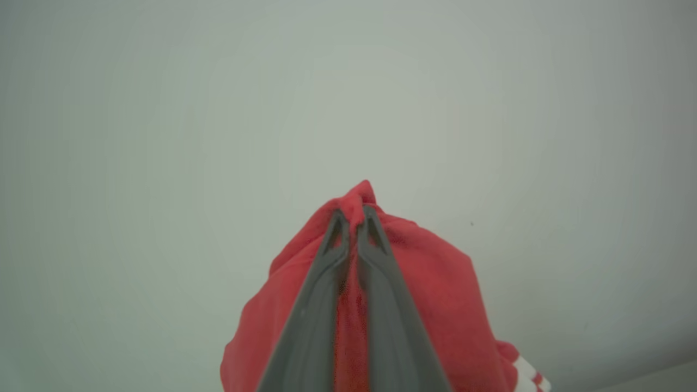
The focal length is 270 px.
Operator: If I'm looking through this camera, how far away is the pale wall at pixel [163, 108]? No need to be exact.
Robot: About 43 cm.
Operator: What is the distance between the camera and the surface at [190, 214]? No need to be exact.
Robot: Estimated at 44 cm.
Operator: Distance of the surface at [237, 156] from camera < 29 cm?
Robot: No
Operator: please estimate depth for the surface at [218, 74]
No need to be exact.
Robot: Roughly 42 cm.
Operator: Compute the depth of the surface at [87, 228] in camera coordinates. No need to be exact.
Robot: 45 cm from the camera.
Operator: depth from camera for the surface at [116, 65]
No need to be exact.
Robot: That's 42 cm.
